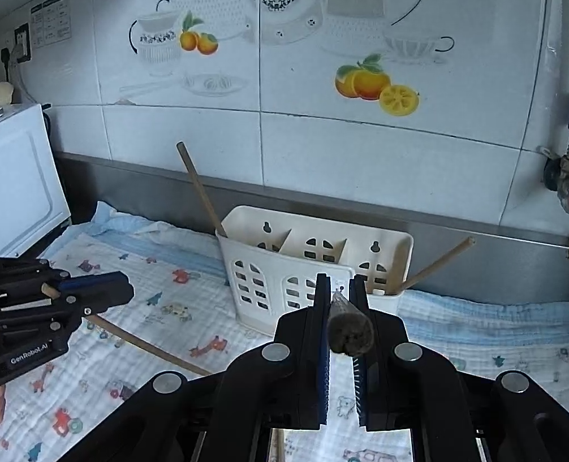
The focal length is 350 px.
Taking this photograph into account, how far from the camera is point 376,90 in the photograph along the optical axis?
1.201ft

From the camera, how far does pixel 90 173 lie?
630mm

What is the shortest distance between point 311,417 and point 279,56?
0.405 metres

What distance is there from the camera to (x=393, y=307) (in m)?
0.337

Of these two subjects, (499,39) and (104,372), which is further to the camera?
(104,372)

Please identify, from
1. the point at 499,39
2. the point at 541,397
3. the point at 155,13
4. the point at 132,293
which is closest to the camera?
the point at 541,397

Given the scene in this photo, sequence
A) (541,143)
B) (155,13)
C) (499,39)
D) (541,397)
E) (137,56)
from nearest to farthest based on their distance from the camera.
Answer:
(541,397), (499,39), (541,143), (155,13), (137,56)

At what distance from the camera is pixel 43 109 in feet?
1.722

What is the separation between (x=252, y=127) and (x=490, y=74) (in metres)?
0.308

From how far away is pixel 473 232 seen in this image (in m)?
0.389

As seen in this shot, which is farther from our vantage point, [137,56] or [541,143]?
[137,56]

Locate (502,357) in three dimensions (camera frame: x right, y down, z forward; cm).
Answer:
(26.2, 16.5, 35.1)

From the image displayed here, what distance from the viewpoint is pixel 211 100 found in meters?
0.457

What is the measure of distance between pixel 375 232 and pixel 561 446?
317mm

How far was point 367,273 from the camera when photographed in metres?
0.385

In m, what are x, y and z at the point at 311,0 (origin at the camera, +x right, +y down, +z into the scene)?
(0.023, -0.260, 0.334)

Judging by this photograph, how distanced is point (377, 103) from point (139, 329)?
416mm

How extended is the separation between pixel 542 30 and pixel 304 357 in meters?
0.396

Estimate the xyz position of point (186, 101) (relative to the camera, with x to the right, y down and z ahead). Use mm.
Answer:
(-148, -185, 473)

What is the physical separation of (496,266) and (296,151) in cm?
31.0

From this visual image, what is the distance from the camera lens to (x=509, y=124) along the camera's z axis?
0.322 m

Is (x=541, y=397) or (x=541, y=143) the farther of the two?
(x=541, y=143)

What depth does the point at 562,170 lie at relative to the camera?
0.293 metres
